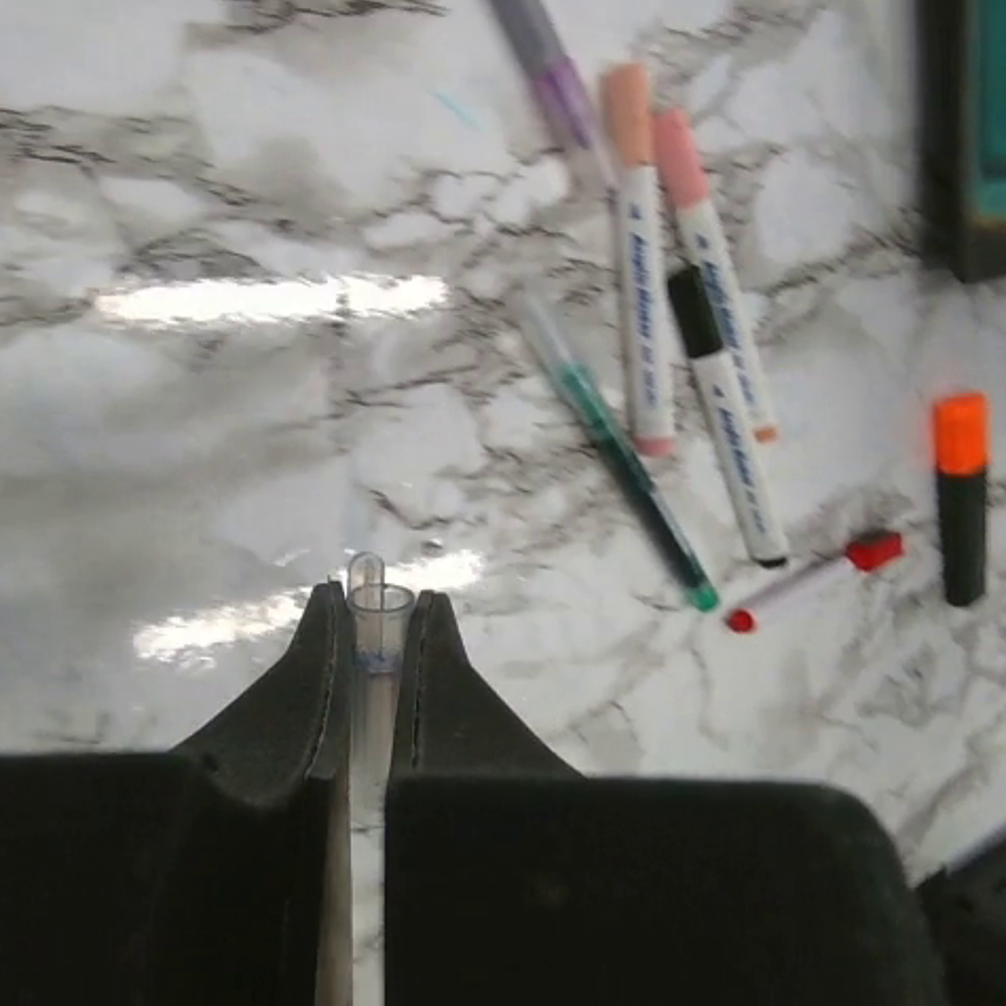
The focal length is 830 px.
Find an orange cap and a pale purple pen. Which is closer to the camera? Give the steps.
Orange cap: pixel (958, 415), depth ~ 37.8 cm
Pale purple pen: pixel (554, 77), depth ~ 23.8 cm
Comparison: 23.8 < 37.8
Closer to the camera: pale purple pen
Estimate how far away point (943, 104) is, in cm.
35.4
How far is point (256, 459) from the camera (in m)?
0.211
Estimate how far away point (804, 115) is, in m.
0.311
